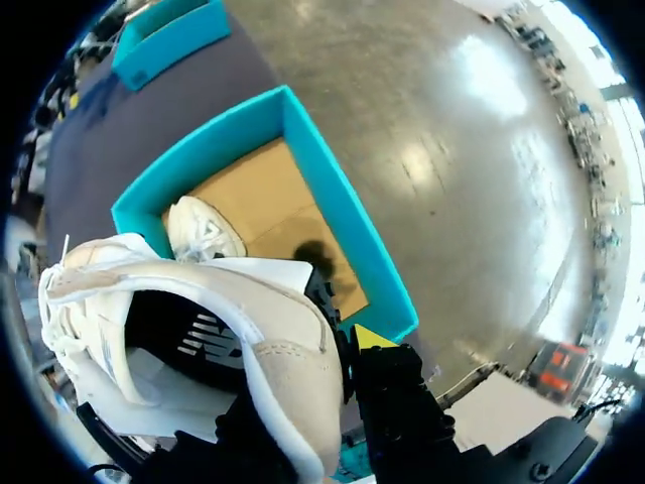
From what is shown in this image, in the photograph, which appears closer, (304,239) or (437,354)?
(304,239)

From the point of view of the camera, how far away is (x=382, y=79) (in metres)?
1.19

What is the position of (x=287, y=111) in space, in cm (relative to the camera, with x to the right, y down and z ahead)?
(-6.8, -19.0, 24.6)

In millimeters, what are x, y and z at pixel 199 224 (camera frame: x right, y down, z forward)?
(-196, -34, 256)

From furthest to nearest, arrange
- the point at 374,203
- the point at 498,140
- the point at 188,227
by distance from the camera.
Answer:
1. the point at 498,140
2. the point at 374,203
3. the point at 188,227

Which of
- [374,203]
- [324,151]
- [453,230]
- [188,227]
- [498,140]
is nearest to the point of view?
[324,151]

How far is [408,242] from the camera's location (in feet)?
4.23

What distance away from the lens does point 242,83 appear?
1.037 feet

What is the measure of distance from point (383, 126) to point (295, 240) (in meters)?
1.22

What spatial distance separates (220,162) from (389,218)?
1.09 meters

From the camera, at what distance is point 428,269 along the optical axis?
1340 millimetres

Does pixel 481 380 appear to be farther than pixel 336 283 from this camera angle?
Yes

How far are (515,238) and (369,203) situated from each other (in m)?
1.67

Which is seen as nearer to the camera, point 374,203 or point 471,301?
point 374,203

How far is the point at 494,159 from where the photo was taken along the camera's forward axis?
1473mm

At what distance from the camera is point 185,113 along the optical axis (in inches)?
11.59

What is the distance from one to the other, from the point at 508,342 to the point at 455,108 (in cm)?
256.3

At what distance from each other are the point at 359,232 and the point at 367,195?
999 millimetres

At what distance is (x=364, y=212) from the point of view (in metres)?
0.24

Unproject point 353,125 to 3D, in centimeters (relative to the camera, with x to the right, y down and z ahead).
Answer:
(10.2, -76.4, 116.7)

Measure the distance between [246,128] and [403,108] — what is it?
1426 millimetres

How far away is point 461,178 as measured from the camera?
1373mm

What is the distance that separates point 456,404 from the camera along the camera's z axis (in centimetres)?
140.9
